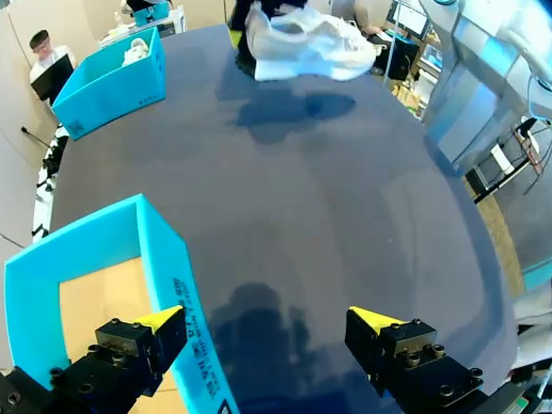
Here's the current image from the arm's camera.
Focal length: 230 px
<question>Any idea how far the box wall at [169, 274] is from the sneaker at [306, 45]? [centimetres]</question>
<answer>37.2 cm</answer>
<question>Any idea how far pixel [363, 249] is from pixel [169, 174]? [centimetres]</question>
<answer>36.2 cm</answer>
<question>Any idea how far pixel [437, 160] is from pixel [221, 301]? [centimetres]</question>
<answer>56.9 cm</answer>
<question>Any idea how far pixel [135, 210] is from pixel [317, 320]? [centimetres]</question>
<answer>27.1 cm</answer>
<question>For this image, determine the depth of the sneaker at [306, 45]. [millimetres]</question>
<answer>289 mm</answer>
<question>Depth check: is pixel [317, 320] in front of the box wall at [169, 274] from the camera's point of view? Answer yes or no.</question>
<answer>No</answer>
